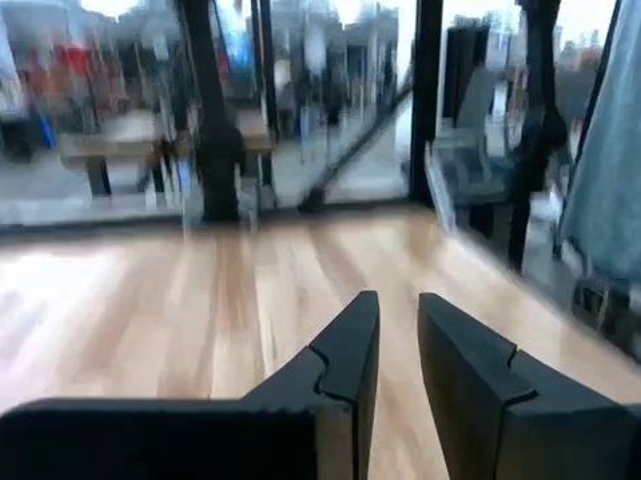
farther object (pixel [138, 235] | pixel [12, 168]):
Pixel [12, 168]
pixel [407, 150] depth (from camera):
78 cm
depth at pixel [610, 394]:
33 cm
estimated 3D distance, pixel [116, 172] to pixel [138, 235]:
126 cm
camera depth of pixel [116, 172]:
184 cm
real distance pixel [610, 394] to pixel [12, 168]:
483 cm
pixel [217, 224] depth value:
77 cm
pixel [474, 383] camera depth:
7 cm
